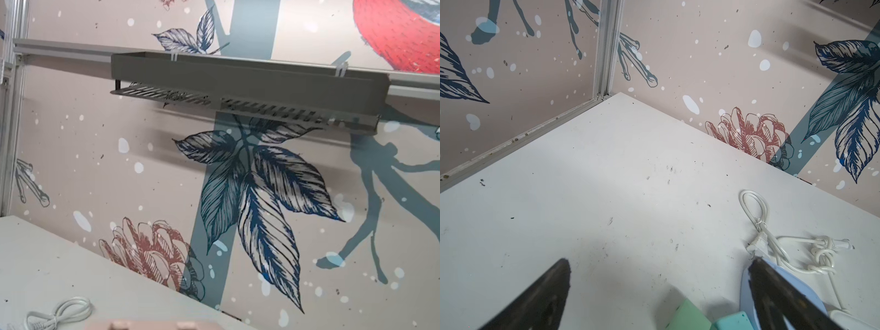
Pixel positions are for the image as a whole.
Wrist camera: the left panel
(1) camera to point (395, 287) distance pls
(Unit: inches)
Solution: 23 inches
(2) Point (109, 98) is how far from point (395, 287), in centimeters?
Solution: 63 centimeters
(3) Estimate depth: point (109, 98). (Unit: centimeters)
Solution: 74 centimeters
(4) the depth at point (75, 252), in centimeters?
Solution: 68 centimeters
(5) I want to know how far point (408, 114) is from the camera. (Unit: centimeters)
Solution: 57 centimeters
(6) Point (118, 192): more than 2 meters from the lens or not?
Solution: nope
